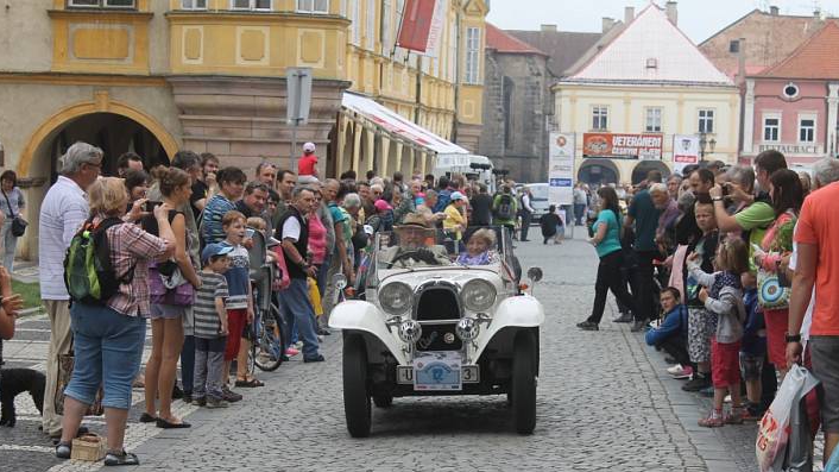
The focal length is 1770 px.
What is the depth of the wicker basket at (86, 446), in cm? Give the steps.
Edge pixels: (71, 448), (105, 448)
True span ≈ 20.8 cm
Apparent span = 105 - 71 = 34 px
Depth = focal length × true span / apparent span = 1770 × 20.8 / 34 = 1082.8 cm
